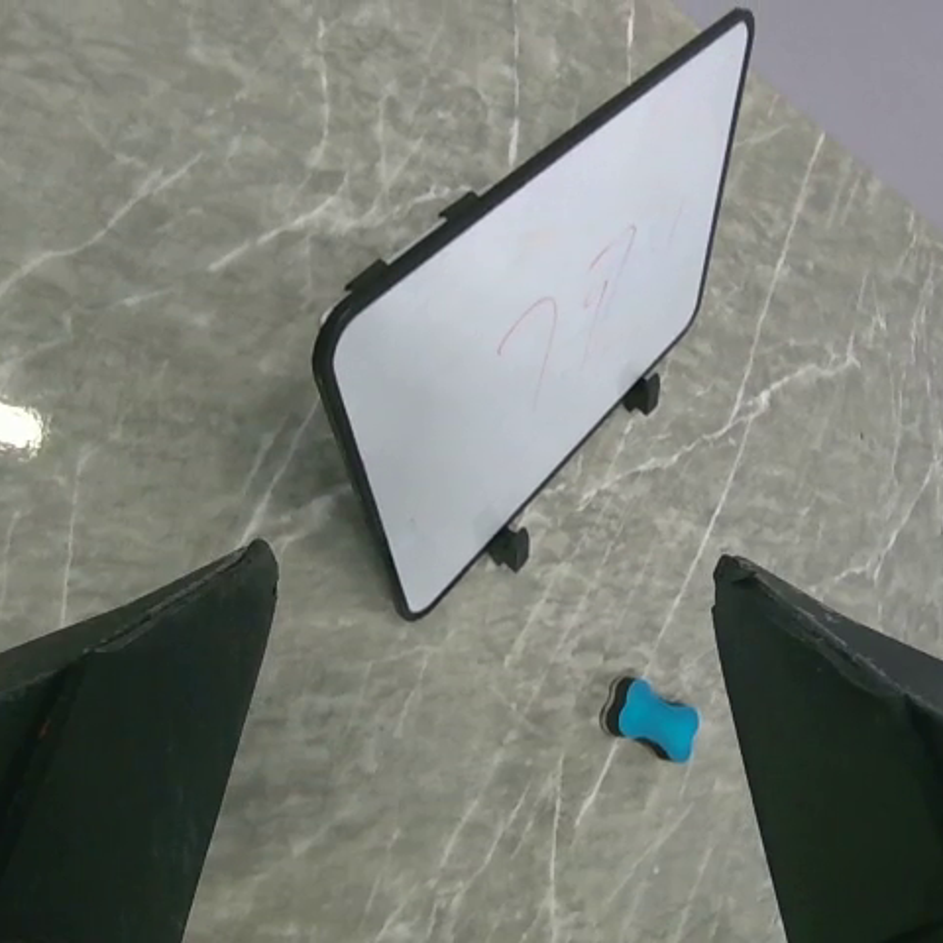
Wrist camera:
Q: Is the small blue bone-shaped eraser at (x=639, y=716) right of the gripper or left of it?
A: My answer: right.
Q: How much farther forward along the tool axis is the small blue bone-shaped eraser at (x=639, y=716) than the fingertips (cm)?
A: About 11.6 centimetres.
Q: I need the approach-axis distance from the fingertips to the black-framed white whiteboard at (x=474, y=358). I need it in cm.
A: 16.4 centimetres or so.
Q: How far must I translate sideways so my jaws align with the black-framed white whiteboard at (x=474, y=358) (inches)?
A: About 0.6 inches left.
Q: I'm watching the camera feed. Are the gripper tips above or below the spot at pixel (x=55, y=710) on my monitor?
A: In the photo, the gripper tips are above the spot at pixel (x=55, y=710).
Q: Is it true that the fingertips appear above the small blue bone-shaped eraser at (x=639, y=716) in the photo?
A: Yes.
